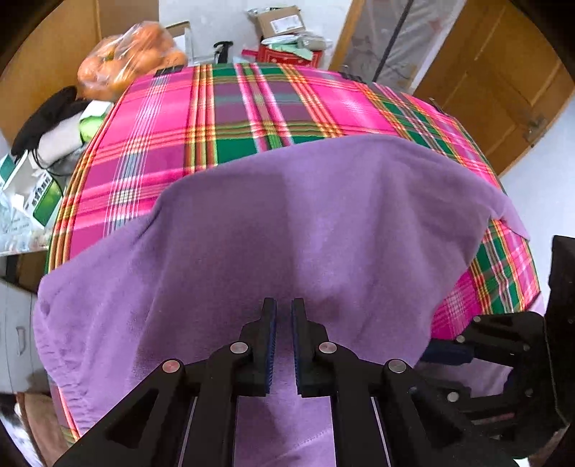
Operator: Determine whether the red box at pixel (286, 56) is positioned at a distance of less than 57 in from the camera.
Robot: yes
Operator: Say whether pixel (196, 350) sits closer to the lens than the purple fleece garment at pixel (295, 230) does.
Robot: yes
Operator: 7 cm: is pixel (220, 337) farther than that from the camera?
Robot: yes
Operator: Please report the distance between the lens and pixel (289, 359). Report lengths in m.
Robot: Depth: 0.114 m.
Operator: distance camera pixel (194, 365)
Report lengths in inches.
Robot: I'd estimate 2.8 in.
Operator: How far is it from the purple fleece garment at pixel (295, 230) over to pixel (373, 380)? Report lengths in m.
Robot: Somewhere around 0.105 m.
